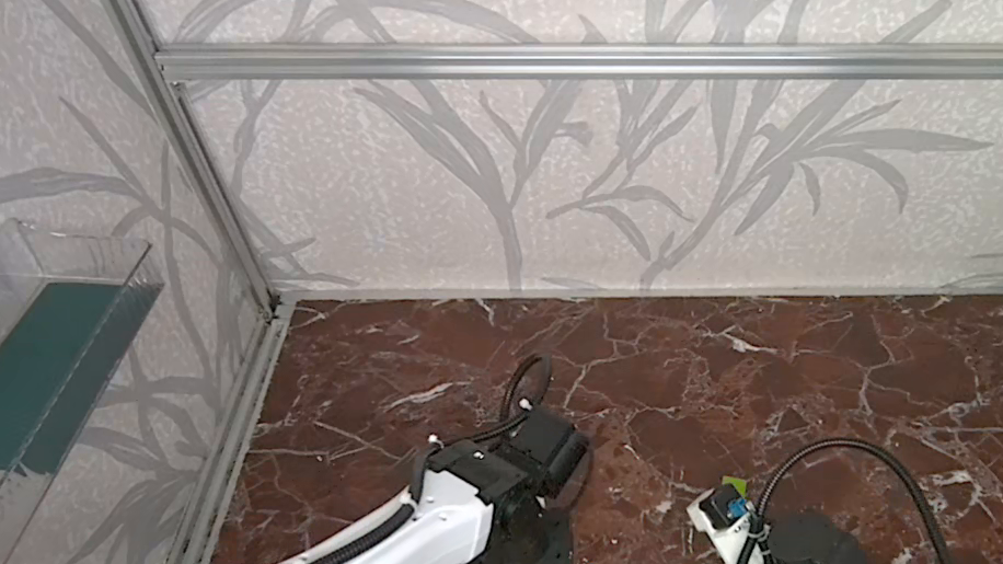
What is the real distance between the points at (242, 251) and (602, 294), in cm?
53.6
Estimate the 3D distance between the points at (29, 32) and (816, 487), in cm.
99.0
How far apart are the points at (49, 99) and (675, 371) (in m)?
0.791
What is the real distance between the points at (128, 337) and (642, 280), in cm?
72.2
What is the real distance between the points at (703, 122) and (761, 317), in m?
0.314
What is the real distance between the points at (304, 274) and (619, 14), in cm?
63.5
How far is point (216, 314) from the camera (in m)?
1.155
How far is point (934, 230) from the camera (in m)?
1.205
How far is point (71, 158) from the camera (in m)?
0.852
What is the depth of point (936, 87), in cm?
102.7
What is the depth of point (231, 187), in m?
1.113
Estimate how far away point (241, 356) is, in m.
1.228
